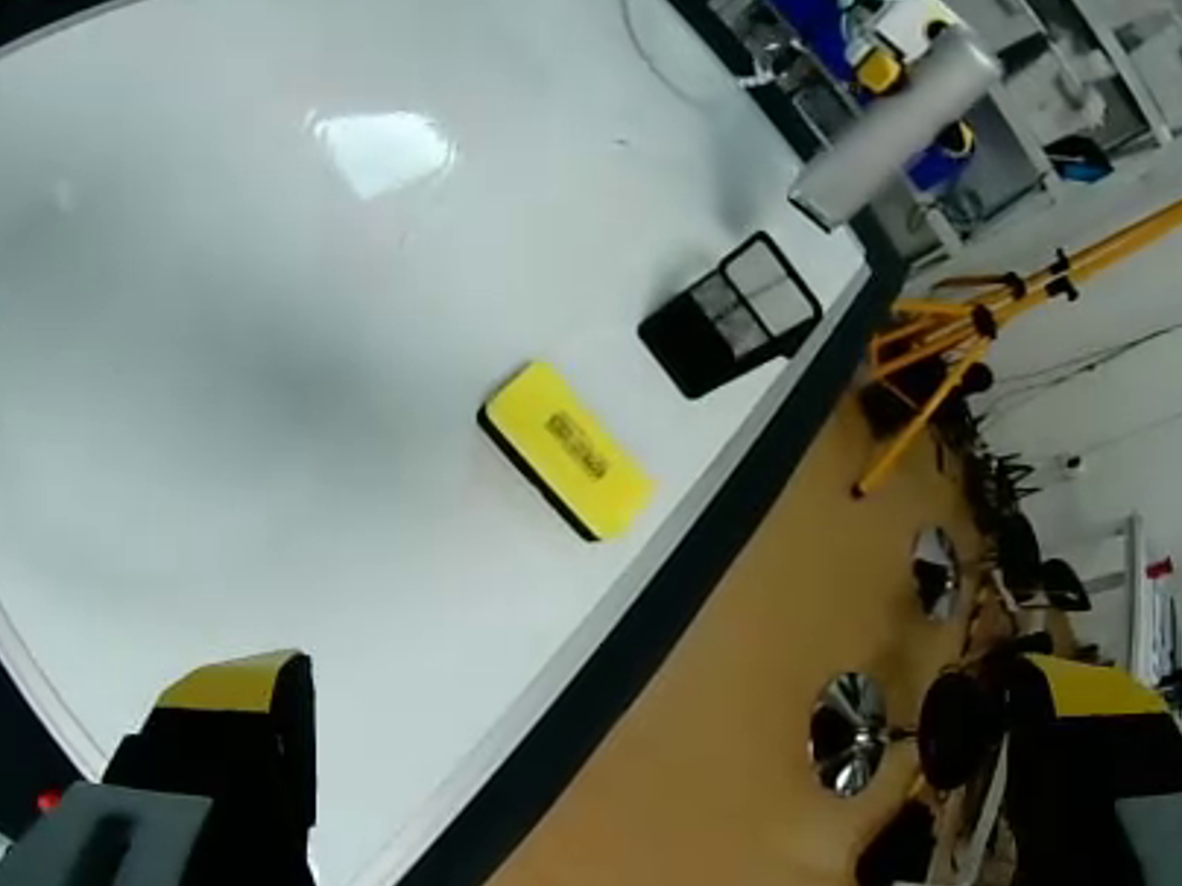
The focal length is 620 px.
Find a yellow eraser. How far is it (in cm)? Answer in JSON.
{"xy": [545, 431], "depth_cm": 35.3}
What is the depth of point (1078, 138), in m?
1.469
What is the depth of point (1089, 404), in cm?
228.9
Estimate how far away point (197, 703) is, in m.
0.062
